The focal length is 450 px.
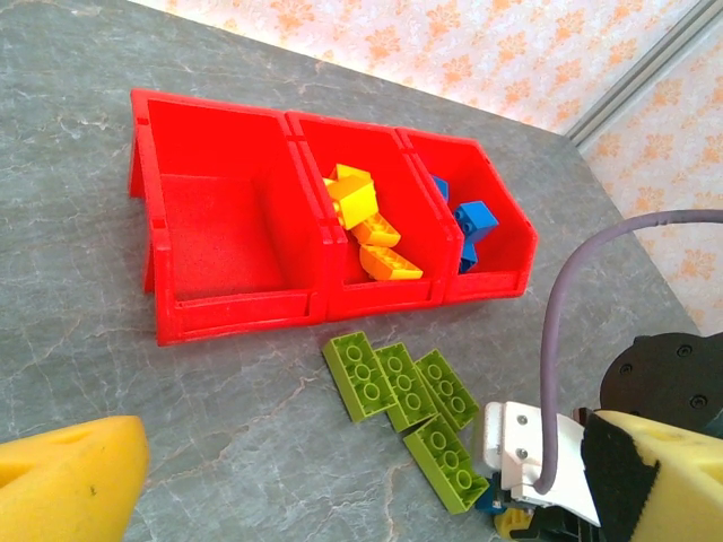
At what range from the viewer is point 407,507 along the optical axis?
319 millimetres

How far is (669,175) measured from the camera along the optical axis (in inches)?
30.32

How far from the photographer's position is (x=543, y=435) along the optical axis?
0.756 feet

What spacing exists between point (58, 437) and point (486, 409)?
0.786 feet

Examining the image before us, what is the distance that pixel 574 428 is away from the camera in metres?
0.273

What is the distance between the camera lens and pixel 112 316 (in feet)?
0.990

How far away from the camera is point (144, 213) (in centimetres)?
35.7

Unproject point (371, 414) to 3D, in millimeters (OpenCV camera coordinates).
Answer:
(11, 104, 324)

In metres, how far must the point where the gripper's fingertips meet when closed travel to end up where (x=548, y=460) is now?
0.180

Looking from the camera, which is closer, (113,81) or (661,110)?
(113,81)

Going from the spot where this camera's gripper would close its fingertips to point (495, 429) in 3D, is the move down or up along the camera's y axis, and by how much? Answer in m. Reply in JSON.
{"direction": "down", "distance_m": 0.060}

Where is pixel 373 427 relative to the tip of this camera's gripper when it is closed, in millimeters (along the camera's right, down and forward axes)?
(12, 85, 249)

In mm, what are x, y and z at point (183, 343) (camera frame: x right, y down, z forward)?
(-122, 51, 313)

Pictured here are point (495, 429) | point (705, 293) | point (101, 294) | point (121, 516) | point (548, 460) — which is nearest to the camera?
point (121, 516)

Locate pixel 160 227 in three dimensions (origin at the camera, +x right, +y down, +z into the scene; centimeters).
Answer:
(-11.7, -2.7, 26.5)

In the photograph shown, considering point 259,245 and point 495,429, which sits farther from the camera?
point 259,245

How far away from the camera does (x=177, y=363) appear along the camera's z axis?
11.97 inches

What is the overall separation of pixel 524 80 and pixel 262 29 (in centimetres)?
46.2

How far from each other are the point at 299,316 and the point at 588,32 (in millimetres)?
719

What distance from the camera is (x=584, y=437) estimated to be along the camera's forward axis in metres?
0.091

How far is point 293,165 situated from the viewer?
352 mm

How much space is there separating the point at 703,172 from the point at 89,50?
0.886m

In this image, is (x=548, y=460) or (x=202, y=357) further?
(x=202, y=357)

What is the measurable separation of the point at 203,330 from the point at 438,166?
33.2 centimetres

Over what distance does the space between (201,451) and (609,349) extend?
48.5 centimetres

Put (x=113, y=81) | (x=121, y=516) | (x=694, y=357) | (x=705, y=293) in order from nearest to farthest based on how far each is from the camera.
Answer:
1. (x=121, y=516)
2. (x=694, y=357)
3. (x=113, y=81)
4. (x=705, y=293)

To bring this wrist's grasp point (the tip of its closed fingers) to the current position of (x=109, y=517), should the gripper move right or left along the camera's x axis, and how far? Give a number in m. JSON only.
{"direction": "left", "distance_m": 0.048}
